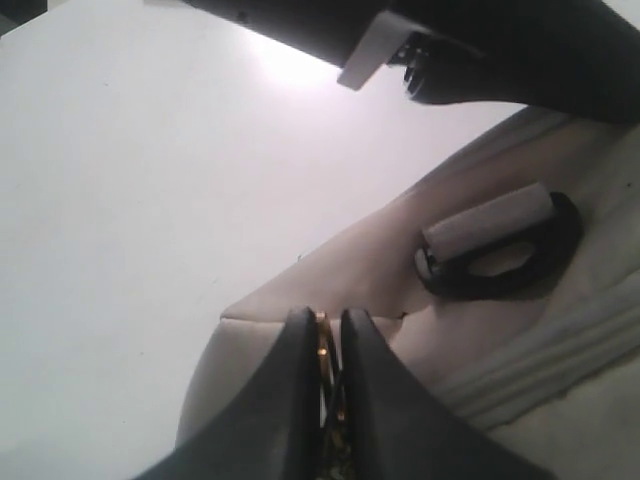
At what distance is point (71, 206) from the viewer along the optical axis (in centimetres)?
45.3

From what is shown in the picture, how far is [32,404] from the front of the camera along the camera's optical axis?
34.6 centimetres

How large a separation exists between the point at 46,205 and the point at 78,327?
15.0 centimetres

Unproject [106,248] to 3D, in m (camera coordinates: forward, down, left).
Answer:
(0.412, 0.023, 0.176)

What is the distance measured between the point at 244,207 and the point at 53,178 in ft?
0.708

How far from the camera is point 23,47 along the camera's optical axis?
2.189 feet

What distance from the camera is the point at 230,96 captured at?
49.1 centimetres

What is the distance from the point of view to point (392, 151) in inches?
15.66

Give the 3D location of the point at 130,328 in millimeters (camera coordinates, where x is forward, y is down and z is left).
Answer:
(360, 78, 136)

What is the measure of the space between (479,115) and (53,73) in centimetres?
50.7

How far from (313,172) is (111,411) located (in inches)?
8.92

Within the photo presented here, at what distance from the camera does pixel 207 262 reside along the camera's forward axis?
379 mm

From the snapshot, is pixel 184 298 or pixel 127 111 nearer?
pixel 184 298

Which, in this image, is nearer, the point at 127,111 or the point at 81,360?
the point at 81,360

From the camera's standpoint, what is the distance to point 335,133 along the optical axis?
427 mm

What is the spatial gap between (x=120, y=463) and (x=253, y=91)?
33.6cm

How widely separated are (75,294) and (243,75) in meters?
0.263

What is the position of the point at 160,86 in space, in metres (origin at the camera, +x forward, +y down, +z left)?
(0.532, -0.145, 0.170)

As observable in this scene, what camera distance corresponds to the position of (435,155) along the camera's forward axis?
0.384 metres

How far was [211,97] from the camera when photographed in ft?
1.635
